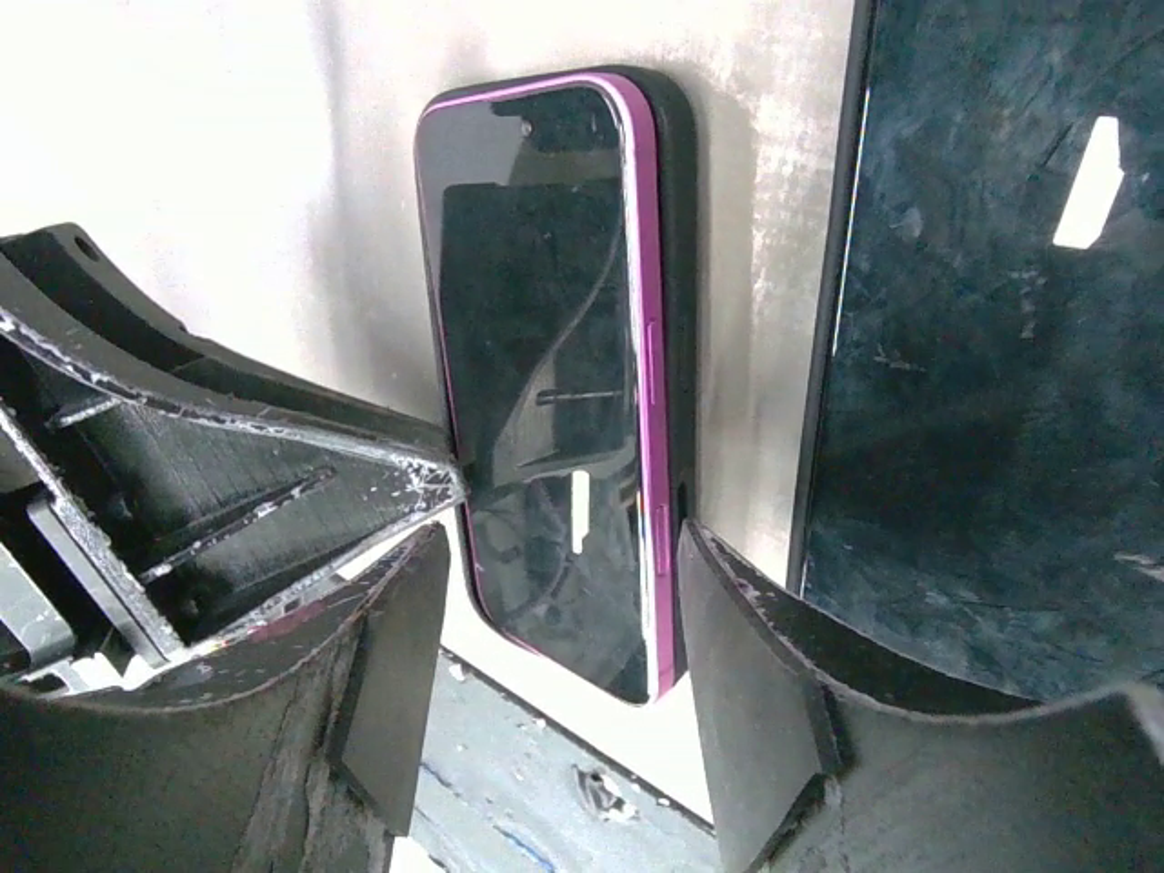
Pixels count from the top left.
How long is the phone at x=555, y=180 in reality, in centimetres? Answer: Around 14.4 cm.
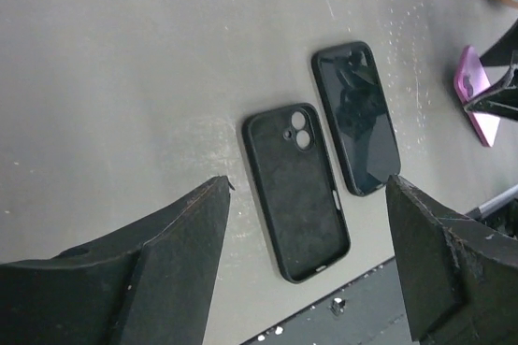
How long is the phone case at x=294, y=179 in reality, in centimetres? Answer: Around 15.4 cm.
